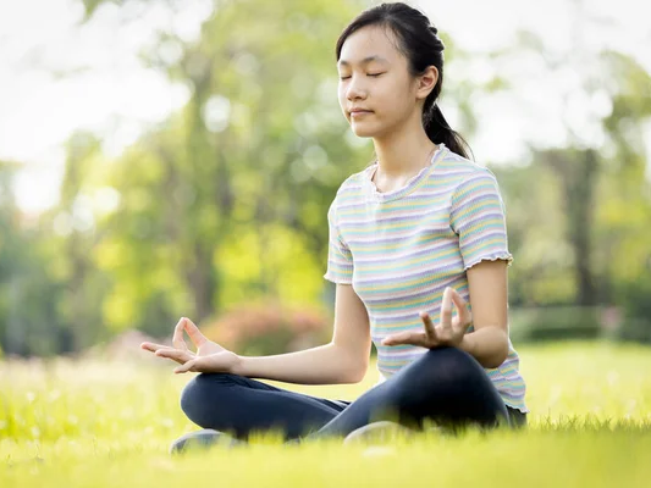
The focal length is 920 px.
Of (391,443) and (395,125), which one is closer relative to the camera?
(391,443)

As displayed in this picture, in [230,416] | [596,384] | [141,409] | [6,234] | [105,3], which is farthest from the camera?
[6,234]

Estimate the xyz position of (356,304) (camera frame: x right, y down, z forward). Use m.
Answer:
(0.12, 0.24, 3.67)

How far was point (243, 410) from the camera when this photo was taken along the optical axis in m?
3.29

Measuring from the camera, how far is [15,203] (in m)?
38.6

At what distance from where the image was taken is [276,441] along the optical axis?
308 centimetres

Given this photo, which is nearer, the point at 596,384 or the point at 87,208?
the point at 596,384

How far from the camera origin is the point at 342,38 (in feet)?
11.5

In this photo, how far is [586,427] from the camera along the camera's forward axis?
10.8ft

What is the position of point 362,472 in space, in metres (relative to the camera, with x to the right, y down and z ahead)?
(0.09, 0.55, 2.21)

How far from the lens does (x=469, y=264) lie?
10.1ft

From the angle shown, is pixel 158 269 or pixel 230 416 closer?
pixel 230 416

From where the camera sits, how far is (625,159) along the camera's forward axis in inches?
1164

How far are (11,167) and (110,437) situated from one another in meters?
33.6

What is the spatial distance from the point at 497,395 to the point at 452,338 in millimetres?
328

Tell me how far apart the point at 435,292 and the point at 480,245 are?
10.0 inches

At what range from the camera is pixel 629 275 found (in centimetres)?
3259

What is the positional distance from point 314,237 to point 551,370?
1450 centimetres

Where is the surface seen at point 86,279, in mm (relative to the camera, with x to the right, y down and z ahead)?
(-9529, 1434, 36307)

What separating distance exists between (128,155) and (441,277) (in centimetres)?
2296

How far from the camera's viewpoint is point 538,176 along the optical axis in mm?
36967

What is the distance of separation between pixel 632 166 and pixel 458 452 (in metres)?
29.3

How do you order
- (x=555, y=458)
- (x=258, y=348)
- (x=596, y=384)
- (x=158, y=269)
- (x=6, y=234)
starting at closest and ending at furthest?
(x=555, y=458), (x=596, y=384), (x=258, y=348), (x=158, y=269), (x=6, y=234)
